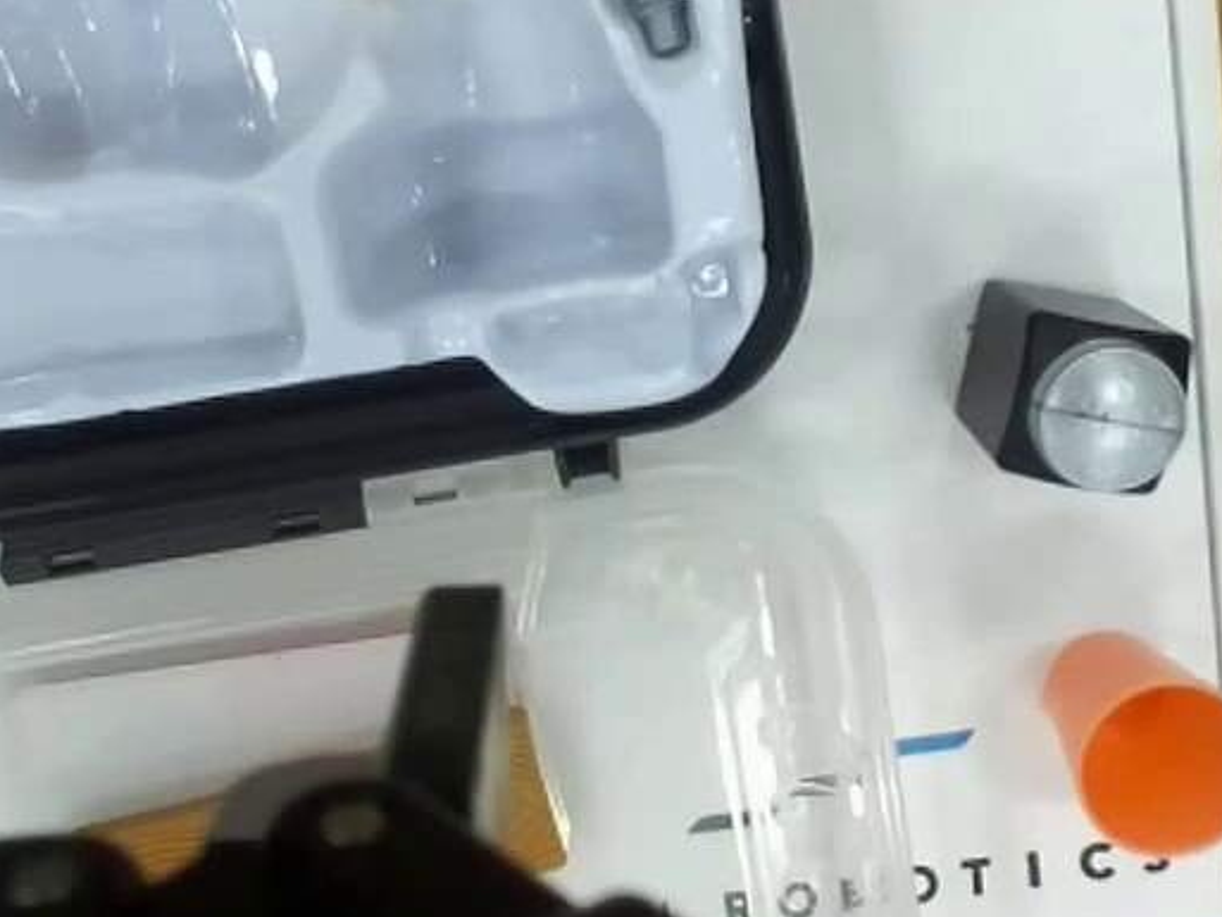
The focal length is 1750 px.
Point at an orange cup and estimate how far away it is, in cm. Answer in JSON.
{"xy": [1166, 749], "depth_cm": 38.4}
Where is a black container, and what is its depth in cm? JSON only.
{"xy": [244, 470], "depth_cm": 37.4}
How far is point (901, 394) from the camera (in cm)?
42.1
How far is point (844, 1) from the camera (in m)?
0.403
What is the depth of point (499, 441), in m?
0.370
